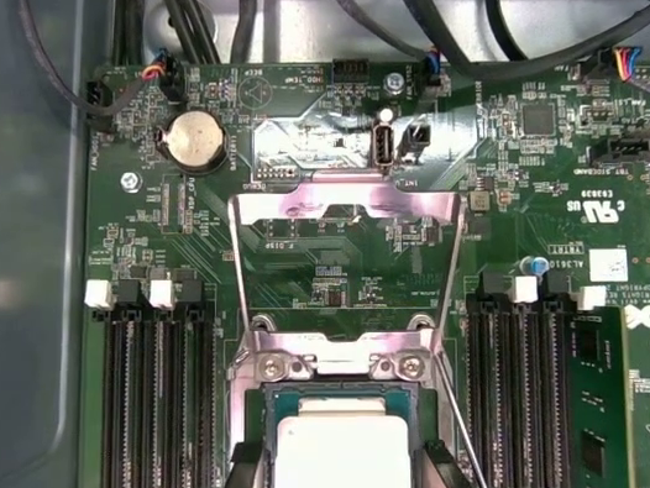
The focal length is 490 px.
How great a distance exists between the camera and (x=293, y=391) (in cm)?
16.1

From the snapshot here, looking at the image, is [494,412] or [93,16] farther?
[93,16]

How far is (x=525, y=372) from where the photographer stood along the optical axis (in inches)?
6.48

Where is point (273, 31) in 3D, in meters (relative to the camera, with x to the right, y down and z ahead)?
(-0.021, -0.085, 0.197)

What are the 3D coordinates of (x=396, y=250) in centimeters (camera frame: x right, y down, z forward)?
(2.5, 0.2, 17.3)

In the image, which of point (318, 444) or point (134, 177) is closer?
point (318, 444)

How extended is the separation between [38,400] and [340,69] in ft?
0.486

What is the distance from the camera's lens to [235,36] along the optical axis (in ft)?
0.644

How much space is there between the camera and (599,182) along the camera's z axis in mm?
176

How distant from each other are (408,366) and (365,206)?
0.057m

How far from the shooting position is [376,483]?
15.0cm

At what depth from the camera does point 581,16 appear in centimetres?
19.7

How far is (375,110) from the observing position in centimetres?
17.9

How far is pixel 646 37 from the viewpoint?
0.195 m

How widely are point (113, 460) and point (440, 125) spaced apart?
0.535ft

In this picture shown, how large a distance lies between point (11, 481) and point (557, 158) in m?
0.201
